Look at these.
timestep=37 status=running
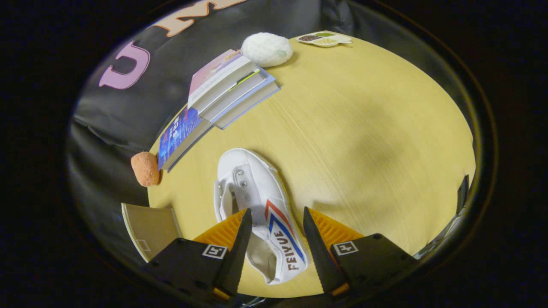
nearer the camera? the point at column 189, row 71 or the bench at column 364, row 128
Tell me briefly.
the bench at column 364, row 128
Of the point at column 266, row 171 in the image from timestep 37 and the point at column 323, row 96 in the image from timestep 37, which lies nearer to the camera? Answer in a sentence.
The nearer one is the point at column 266, row 171 in the image from timestep 37.
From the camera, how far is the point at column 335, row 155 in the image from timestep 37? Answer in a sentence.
The depth is 18 centimeters.
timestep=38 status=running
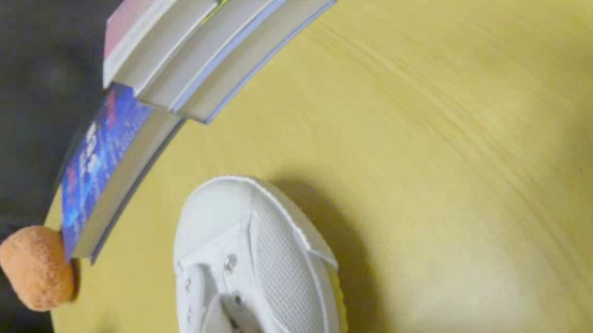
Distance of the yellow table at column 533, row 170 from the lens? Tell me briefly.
Roughly 13 centimeters.
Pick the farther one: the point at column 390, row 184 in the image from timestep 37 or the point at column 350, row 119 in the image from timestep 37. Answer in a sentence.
The point at column 350, row 119 in the image from timestep 37 is the more distant one.
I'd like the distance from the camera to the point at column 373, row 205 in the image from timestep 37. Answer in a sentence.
I'd say 14 centimeters.
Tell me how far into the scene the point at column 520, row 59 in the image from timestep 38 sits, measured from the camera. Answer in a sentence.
The depth is 15 centimeters.
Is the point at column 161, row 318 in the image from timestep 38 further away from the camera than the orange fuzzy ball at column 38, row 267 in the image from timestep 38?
no
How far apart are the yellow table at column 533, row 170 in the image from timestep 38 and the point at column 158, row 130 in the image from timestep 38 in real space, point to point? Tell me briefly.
approx 30 centimeters
